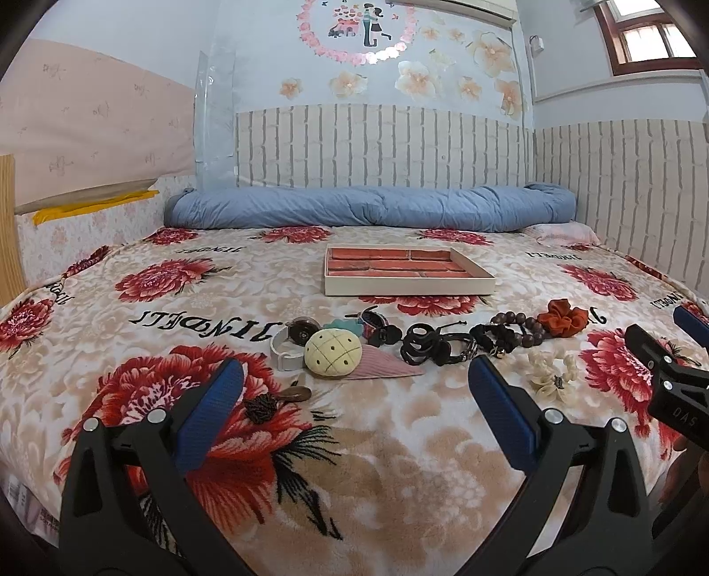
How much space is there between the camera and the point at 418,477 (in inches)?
6.06

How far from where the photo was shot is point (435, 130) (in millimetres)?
1328

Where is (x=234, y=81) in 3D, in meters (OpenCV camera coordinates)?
(-0.704, -1.178, 1.176)

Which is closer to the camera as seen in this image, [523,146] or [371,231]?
[371,231]

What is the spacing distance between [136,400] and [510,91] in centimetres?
205.6

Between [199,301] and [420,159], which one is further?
[420,159]

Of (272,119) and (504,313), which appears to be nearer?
(504,313)

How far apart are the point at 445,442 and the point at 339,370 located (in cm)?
12.2

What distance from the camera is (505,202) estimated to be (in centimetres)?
104.9

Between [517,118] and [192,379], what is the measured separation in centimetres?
194.2

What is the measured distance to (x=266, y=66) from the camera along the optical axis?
1.16m

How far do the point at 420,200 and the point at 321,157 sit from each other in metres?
0.63

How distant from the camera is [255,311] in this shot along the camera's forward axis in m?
0.41

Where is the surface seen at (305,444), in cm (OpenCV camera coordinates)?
(-3.9, 12.8, 18.7)

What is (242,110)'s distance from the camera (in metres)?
1.25

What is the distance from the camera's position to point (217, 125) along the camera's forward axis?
1.26 metres

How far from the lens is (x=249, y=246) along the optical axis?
0.80 meters

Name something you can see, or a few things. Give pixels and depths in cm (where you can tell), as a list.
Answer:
- pineapple plush clip (333, 353): 26.2 cm
- cream tray (408, 288): 48.0 cm
- red scrunchie (563, 316): 34.1 cm
- floral blanket (132, 336): 30.6 cm
- cream scrunchie (552, 375): 21.6 cm
- wooden bead bracelet (521, 328)
